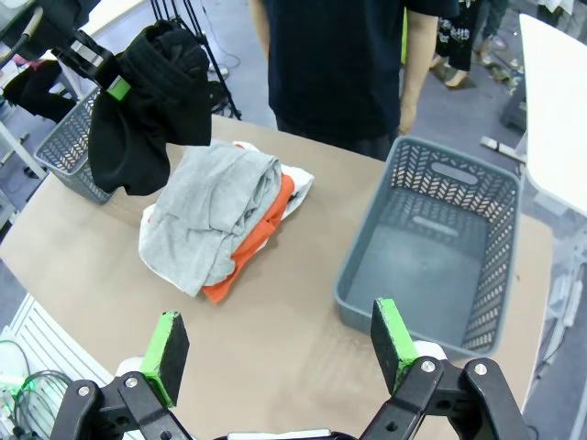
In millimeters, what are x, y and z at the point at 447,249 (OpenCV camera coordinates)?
(266, 37, 538)

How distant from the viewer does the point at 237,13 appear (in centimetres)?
293.2

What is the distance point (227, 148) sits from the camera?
53.2cm

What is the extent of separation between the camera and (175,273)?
0.511 m

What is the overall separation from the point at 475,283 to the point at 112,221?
713 millimetres

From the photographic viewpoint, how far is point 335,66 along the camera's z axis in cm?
65.2

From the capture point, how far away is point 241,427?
0.430 metres

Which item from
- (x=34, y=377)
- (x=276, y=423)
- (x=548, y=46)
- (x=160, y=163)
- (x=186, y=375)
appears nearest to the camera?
(x=160, y=163)

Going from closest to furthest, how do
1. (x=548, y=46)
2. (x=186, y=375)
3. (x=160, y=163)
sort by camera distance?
(x=160, y=163), (x=186, y=375), (x=548, y=46)

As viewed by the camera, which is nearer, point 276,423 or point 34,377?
point 276,423

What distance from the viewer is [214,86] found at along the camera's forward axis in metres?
2.214

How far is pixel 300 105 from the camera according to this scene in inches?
31.20

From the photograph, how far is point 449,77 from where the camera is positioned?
82.53 inches

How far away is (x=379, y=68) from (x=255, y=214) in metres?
0.426

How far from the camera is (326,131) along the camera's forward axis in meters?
0.829

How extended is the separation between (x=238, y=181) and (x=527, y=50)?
1.181m

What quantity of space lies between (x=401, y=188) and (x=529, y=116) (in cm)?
50.2

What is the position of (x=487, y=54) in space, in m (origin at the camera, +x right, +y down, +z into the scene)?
(1.697, -1.525, 2.296)

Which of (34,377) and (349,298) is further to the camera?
(34,377)

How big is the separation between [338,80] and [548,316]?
144.4cm

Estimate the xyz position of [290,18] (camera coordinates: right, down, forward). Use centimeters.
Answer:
(-0.7, -43.0, 59.3)

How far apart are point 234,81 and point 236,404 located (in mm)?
2299
